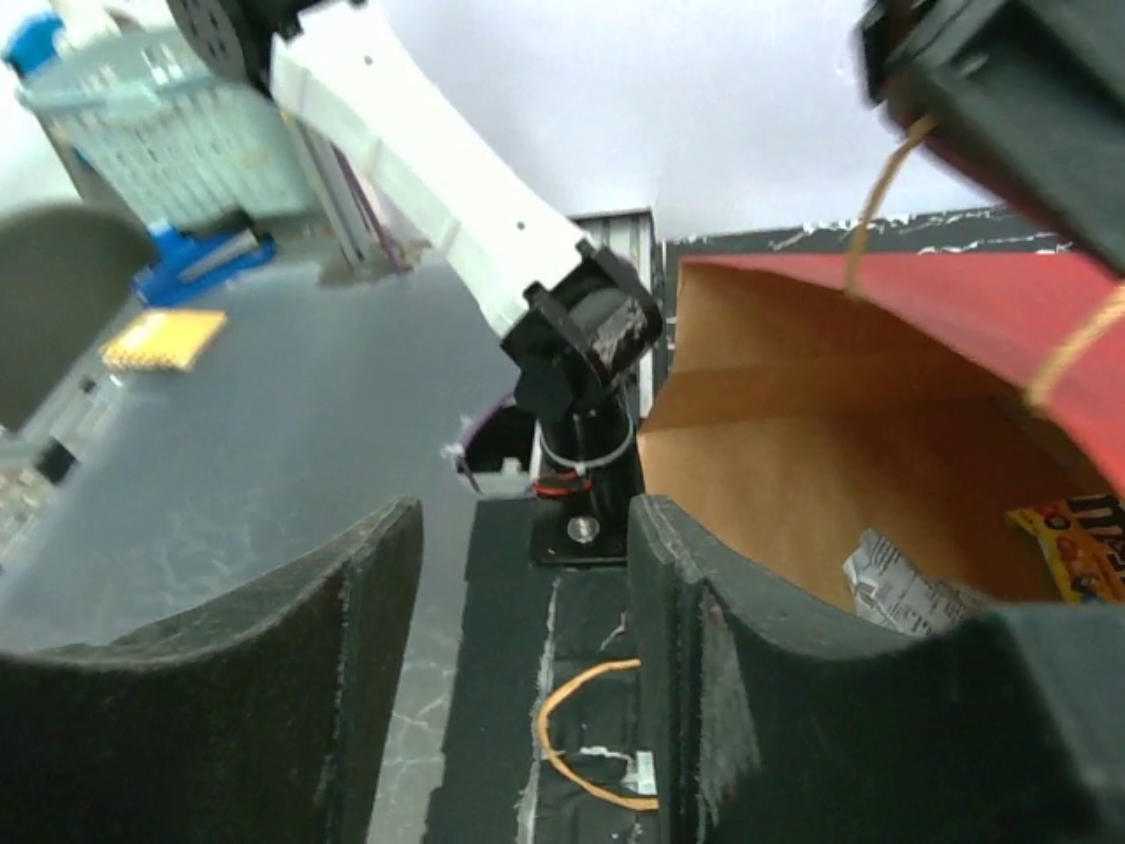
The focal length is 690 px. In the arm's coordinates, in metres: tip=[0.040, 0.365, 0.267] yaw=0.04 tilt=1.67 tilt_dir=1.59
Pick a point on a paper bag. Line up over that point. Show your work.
Paper bag: at (818, 417)
Going straight down, the gripper lands at: (626, 840)
Error right in the picture ≈ 0.138 m
Error up in the picture ≈ 0.203 m
Picture right, in the arm's axes = (cos(yaw), sin(yaw)) = (cos(0.04), sin(0.04)) = (0.999, 0.040)
Picture up, in the arm's axes = (-sin(yaw), cos(yaw)) = (-0.040, 0.999)
Move = error right × picture right + error up × picture up = 0.138 × (0.999, 0.040) + 0.203 × (-0.040, 0.999) = (0.130, 0.208) m
Target = tip + move = (0.040, 0.365) + (0.130, 0.208) = (0.170, 0.573) m
Distance to move = √(0.130² + 0.208²) = 0.245 m
Lined up before moving (within 0.02 m)? 0.245 ≥ 0.02, so no
